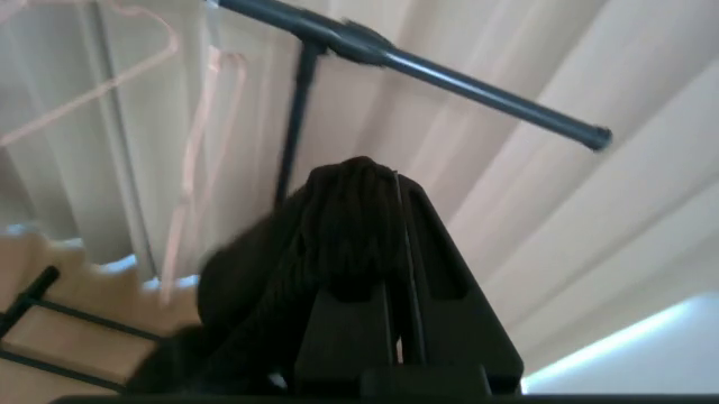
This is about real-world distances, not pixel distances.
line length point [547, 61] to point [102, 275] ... 151.5 cm
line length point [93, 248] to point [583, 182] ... 146.7 cm
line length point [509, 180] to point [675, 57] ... 32.3 cm
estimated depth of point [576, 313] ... 106.8 cm
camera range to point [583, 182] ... 73.5 cm
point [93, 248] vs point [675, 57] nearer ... Point [675, 57]
